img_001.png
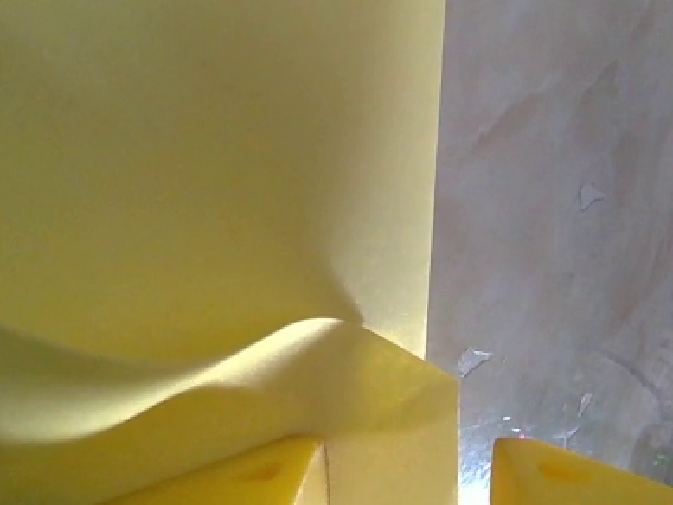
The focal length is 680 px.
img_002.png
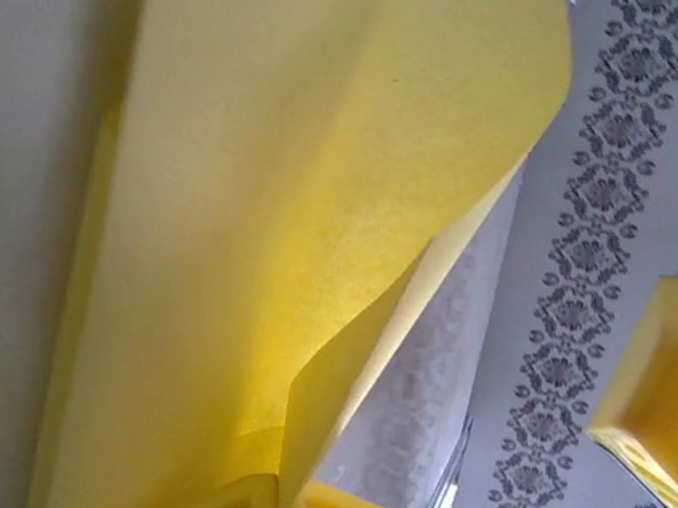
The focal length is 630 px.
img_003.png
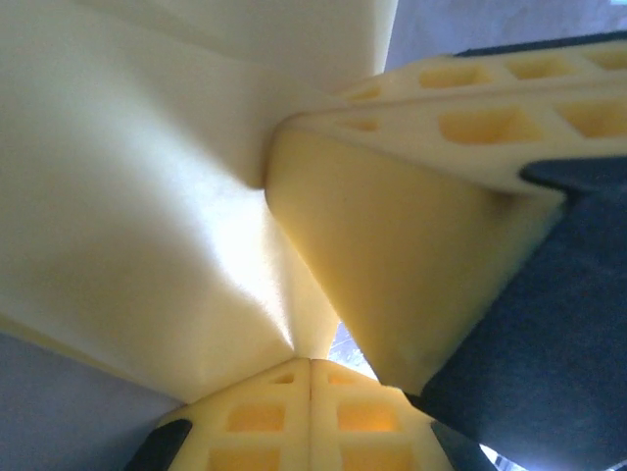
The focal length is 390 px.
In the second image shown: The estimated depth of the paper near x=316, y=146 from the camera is 8.8 centimetres.
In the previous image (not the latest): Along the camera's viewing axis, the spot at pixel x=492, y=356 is 66.4 centimetres out.
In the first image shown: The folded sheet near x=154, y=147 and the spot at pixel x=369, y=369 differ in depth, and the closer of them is the folded sheet near x=154, y=147.
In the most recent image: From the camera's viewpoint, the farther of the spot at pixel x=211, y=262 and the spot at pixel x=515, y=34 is the spot at pixel x=515, y=34.
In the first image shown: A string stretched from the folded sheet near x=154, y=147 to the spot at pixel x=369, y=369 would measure 4.8 centimetres.
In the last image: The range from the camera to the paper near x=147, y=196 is 5.0 centimetres.
